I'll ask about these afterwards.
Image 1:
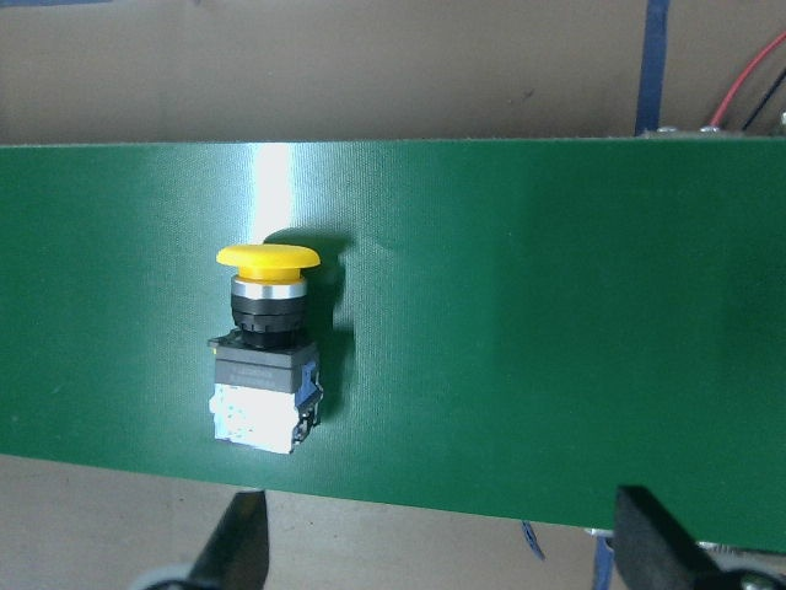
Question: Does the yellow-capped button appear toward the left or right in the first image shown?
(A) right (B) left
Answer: B

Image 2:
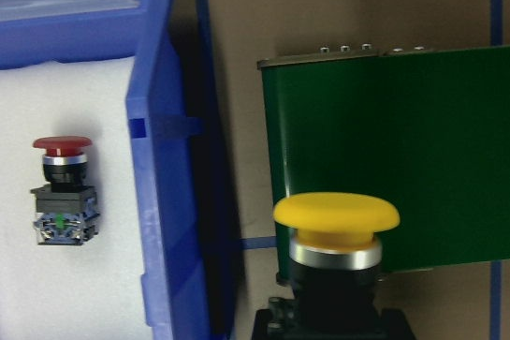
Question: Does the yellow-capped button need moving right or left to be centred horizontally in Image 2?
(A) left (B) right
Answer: A

